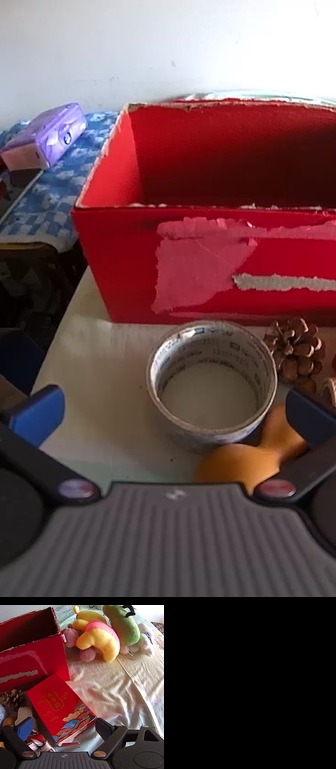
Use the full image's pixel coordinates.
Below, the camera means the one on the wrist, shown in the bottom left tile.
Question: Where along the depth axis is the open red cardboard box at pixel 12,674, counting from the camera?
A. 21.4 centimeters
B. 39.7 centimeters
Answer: A.

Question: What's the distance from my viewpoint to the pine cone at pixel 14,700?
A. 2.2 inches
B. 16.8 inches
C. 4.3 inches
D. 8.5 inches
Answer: D.

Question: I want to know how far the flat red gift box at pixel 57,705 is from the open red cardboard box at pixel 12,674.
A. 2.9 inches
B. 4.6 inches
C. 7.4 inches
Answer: B.

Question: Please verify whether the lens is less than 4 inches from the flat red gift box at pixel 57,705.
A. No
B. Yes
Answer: A.

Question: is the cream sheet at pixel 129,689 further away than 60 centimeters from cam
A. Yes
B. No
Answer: B.

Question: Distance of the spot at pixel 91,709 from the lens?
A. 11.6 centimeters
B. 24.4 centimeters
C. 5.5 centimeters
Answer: B.

